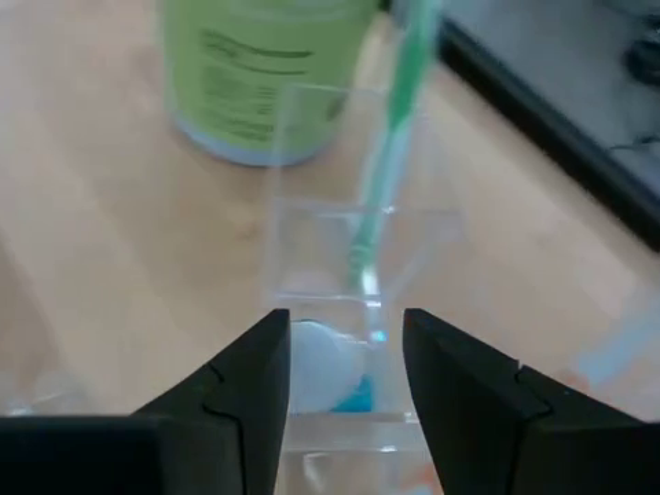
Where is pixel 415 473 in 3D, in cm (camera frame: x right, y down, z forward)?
(3.6, 9.6, 19.0)

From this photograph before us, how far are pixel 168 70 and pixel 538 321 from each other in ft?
0.754

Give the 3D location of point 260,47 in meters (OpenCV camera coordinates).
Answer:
(-0.028, -0.081, 0.178)

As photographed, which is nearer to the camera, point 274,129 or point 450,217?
point 274,129

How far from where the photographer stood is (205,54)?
0.618ft

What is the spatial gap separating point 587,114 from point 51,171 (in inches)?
78.67

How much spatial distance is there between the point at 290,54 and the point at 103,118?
12.8cm

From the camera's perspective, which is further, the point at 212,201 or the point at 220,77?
the point at 212,201

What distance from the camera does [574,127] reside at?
0.301m

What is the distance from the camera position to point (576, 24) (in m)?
2.110

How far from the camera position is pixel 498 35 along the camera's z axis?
6.371ft

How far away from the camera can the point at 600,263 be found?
0.887 ft

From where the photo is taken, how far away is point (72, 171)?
22.3cm

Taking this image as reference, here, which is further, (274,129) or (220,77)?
(274,129)

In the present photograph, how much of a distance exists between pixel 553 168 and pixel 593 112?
180.8 cm

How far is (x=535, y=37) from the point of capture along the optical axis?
1.986 meters

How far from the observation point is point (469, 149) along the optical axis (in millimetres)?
295

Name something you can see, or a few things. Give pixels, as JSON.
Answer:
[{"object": "green toothbrush", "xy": [387, 153]}, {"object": "clear cup", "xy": [363, 255]}]
